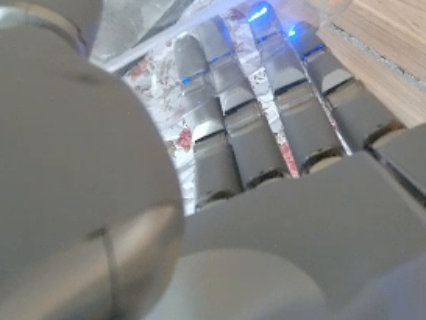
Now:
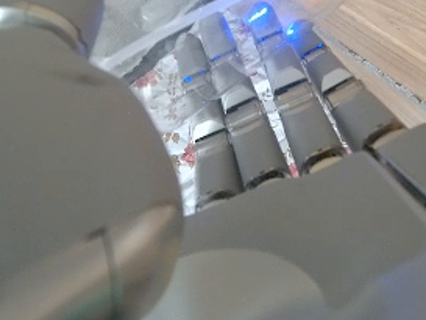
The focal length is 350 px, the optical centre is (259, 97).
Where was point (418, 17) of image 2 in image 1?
out of view
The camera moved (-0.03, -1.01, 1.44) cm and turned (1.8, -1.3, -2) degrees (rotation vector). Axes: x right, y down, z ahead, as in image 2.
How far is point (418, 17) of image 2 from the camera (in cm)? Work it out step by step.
Same point in image 1: out of view, so can't triangulate
Depth ≈ 22.2 cm
